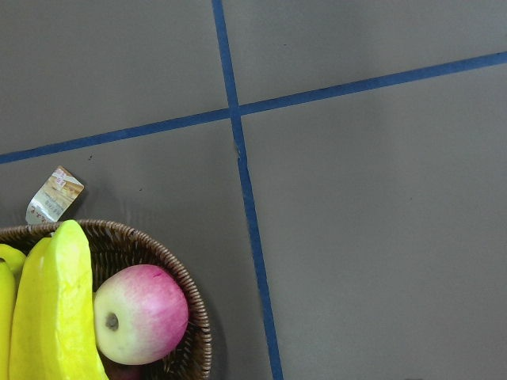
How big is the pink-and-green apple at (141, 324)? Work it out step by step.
True size ≈ 7.9 cm
Endpoints: (138, 264), (143, 363)
Size in the image = √((143 − 138)² + (363 − 264)²) = 99 px
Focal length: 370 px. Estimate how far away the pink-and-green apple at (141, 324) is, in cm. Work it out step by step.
Depth = focal length × true size ÷ size in the image = 370 × 7.9 ÷ 99 = 29.5 cm
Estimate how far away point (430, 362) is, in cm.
33.7
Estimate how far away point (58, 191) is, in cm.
38.2
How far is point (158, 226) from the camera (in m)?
0.373
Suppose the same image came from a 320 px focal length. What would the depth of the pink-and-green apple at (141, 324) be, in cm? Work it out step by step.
Depth = focal length × true size ÷ size in the image = 320 × 7.9 ÷ 99 = 25.5 cm
